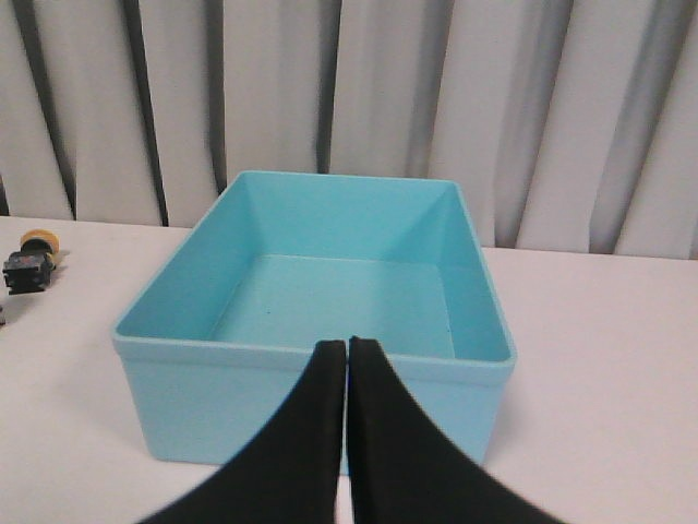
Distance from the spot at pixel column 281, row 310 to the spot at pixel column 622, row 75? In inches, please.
Looks like 16.5 inches.

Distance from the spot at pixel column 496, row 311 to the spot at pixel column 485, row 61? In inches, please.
Looks like 12.4 inches.

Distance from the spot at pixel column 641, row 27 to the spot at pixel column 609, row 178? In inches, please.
Looks like 6.6 inches.

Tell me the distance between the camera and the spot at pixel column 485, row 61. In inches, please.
About 22.0 inches from the camera.

